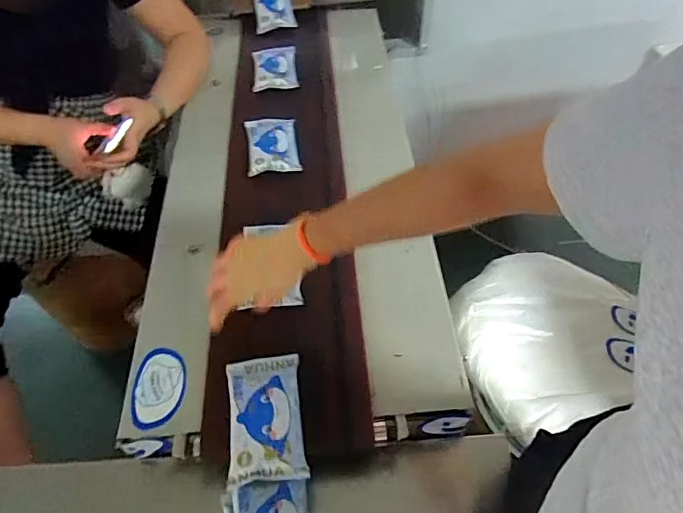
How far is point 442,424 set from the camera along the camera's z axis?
607 mm

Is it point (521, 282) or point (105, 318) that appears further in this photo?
point (105, 318)

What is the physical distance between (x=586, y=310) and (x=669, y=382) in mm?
780

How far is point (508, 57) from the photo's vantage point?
136.1 centimetres

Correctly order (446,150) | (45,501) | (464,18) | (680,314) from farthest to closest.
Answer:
1. (446,150)
2. (464,18)
3. (45,501)
4. (680,314)

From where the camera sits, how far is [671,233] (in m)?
0.218

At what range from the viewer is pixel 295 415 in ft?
1.798

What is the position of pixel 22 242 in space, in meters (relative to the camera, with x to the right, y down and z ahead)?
(-0.633, -0.027, 0.957)

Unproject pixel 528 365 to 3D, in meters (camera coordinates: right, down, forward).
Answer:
(0.329, 0.192, 0.850)

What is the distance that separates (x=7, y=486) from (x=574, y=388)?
0.838 metres

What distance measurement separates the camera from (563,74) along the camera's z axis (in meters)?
1.439

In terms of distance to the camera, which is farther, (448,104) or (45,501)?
(448,104)

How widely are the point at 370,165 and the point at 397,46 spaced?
0.374 metres

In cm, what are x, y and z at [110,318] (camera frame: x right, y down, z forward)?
(-67.2, 17.9, 140.1)

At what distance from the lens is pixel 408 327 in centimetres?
64.8

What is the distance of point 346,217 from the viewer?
481 mm

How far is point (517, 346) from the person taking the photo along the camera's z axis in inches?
34.32

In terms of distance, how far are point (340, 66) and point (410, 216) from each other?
2.942ft

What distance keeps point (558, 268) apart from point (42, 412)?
4.563 feet

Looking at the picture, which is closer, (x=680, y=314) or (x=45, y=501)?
(x=680, y=314)

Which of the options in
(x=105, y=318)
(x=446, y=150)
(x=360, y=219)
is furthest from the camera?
(x=446, y=150)

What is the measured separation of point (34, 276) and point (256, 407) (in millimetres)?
721

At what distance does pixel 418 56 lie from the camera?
4.241ft
